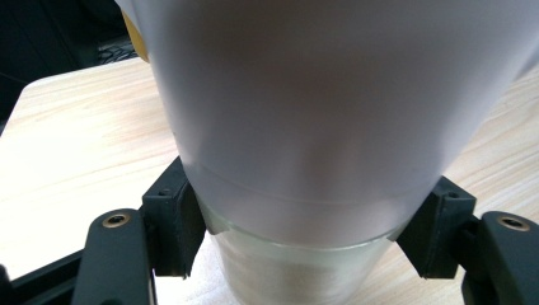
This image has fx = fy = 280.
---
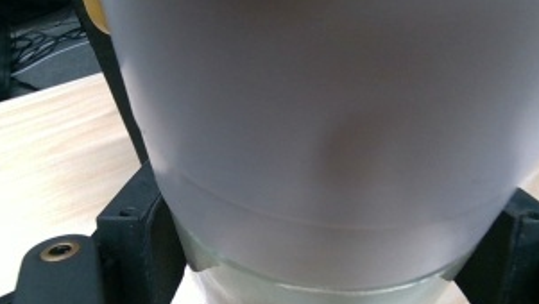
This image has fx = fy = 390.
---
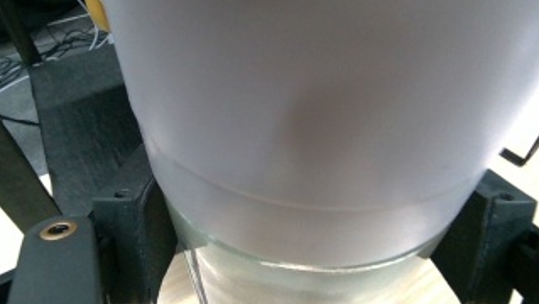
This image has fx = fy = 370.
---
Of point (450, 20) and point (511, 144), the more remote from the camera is point (511, 144).
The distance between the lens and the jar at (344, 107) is 4.4 cm.
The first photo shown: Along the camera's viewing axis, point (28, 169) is 26.1 cm out.
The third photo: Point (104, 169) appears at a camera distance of 18.2 cm.
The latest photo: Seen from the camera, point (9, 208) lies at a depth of 10.0 cm.
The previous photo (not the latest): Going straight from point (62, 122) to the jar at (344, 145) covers 39.2 cm.
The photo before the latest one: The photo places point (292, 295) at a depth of 6.9 cm.
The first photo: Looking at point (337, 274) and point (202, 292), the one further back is point (202, 292).
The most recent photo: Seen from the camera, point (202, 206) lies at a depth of 6.5 cm.
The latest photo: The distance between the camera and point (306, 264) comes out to 6.7 cm.
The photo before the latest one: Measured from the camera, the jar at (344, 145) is 4.7 cm away.
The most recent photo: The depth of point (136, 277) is 7.4 cm.
